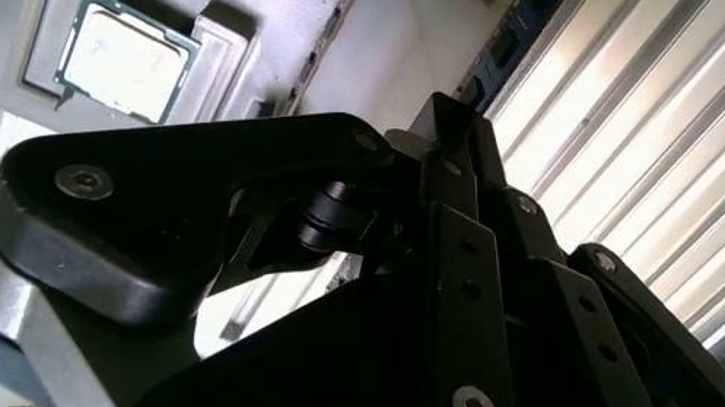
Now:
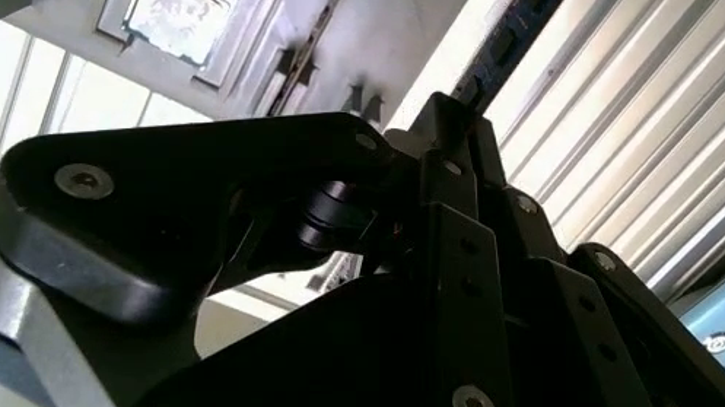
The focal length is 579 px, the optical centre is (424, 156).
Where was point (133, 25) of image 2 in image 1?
[69, 77]
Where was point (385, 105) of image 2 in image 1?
hidden
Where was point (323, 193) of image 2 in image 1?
on the gripper
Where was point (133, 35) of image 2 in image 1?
[70, 89]
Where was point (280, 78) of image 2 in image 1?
hidden
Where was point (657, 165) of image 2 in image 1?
[708, 229]
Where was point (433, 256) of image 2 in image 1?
on the gripper
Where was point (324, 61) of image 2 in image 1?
hidden
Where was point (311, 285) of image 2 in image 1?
hidden
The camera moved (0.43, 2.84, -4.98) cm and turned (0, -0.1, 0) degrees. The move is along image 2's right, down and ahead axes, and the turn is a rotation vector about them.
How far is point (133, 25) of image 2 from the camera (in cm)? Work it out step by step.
Same point in image 1: (69, 77)
Lens distortion: small
Corrected for the turn = (69, 77) rotated by (0, 0.1, 0) degrees = (70, 77)
Parallax in x = 70 − 133 = -63 px
Pixels from centre = 70 − 424 = -354 px
Depth = (focal length × move right − pixels from centre × move ahead) / parallax = (579 × 0.43 − (-354) × (-4.98)) / (-63) = (248.97 − 1762.92) / (-63) = -1513.95 / (-63) = 24.0 cm
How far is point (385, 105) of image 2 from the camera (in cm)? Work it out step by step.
Same point in image 1: hidden, so can't triangulate
Depth by eye ≈ 28.0 cm
